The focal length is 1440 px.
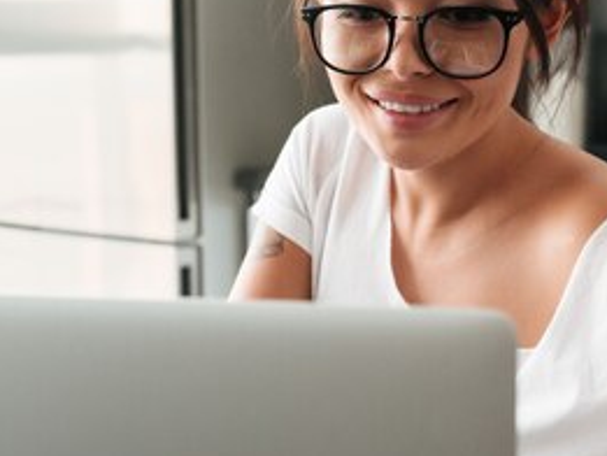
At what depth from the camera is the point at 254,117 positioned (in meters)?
2.91

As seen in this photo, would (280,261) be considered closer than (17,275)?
Yes

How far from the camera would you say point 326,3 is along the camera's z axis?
45.3 inches

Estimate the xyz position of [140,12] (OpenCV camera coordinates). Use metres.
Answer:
(-0.31, -0.41, 2.78)

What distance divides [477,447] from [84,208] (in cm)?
237

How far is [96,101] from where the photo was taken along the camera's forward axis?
287 centimetres

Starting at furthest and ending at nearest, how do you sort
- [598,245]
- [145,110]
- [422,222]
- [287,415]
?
[145,110]
[422,222]
[598,245]
[287,415]

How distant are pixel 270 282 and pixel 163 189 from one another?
4.73ft

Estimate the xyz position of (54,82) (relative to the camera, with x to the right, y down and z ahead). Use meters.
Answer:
(-0.51, -0.30, 2.94)

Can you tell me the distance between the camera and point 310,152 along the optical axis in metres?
1.42

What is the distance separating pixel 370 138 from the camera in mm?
1196

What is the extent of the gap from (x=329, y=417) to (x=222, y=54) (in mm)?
2243

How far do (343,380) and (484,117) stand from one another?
0.55m

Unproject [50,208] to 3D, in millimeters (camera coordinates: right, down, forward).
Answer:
(-533, -42, 3001)

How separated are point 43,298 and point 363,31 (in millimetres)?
508

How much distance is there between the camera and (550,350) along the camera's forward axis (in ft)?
3.48

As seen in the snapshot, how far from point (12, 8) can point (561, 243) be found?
6.99 ft

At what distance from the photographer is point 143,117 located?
110 inches

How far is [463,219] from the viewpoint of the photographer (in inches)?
48.9

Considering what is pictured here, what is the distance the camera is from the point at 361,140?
4.60ft

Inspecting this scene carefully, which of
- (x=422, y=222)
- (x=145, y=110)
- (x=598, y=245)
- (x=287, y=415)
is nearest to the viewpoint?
(x=287, y=415)

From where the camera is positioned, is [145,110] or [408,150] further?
[145,110]

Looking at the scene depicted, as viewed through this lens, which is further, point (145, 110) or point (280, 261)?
point (145, 110)
